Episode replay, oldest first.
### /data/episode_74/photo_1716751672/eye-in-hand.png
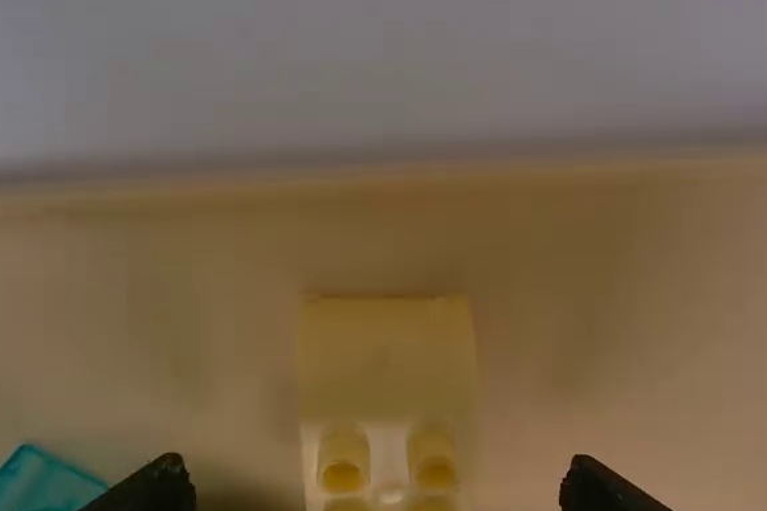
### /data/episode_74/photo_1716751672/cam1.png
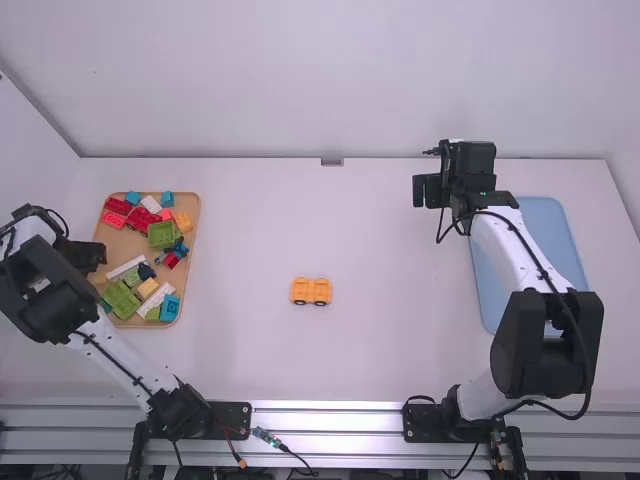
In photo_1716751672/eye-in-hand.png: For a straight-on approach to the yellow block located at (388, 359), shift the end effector 0cm right and 2cm up.
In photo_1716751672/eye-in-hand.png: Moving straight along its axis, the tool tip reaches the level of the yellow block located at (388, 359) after 1cm.
